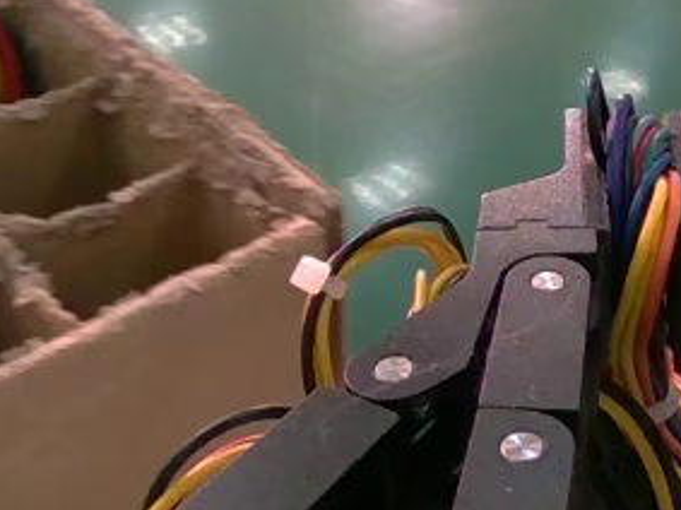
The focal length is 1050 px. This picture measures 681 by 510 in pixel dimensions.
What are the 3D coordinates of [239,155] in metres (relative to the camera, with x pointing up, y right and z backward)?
(0.043, -0.041, -0.461)

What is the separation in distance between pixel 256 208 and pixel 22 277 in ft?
0.298

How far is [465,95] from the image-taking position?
2.441m

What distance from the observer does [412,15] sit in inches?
106.26

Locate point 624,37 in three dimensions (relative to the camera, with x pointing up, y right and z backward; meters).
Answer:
(0.583, 0.759, -2.705)

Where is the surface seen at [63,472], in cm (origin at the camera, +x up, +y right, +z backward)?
(-7.2, -8.9, -38.9)

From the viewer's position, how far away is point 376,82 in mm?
2447

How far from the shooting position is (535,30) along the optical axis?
8.846ft

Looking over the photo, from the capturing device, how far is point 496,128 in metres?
2.348

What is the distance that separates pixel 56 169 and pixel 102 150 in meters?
0.022

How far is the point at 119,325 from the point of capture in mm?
378

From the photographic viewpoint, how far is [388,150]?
2253 millimetres

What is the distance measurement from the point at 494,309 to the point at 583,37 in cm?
271.0

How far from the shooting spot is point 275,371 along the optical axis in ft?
1.423

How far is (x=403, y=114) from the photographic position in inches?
93.04

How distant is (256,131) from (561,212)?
1.133 feet
